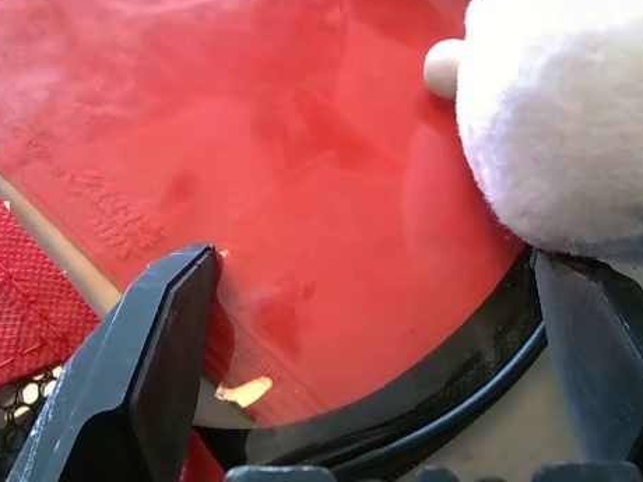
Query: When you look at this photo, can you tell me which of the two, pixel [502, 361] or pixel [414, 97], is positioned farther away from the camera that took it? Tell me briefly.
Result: Pixel [414, 97], I'd say.
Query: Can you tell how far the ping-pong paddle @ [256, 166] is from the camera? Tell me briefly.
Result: Somewhere near 12.9 cm.
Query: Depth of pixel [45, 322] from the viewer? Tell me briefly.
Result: Roughly 10.4 cm from the viewpoint.
